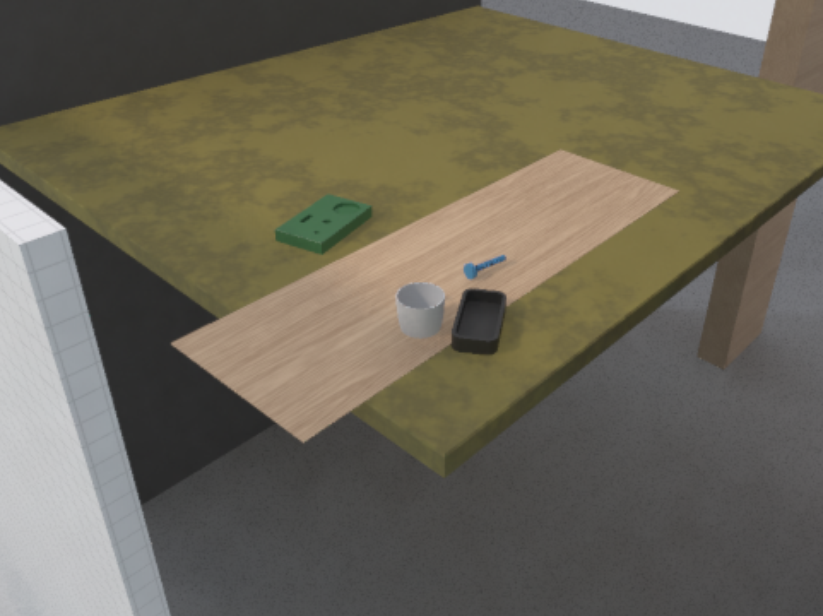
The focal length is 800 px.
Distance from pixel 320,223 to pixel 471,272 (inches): 9
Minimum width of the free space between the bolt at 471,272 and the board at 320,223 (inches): 7
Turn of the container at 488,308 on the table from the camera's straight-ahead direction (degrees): 13
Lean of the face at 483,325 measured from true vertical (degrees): 90
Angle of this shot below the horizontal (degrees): 35
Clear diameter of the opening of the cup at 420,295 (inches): 2
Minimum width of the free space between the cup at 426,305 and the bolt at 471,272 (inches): 3
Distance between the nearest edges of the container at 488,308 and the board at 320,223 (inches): 8
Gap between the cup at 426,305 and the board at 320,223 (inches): 7
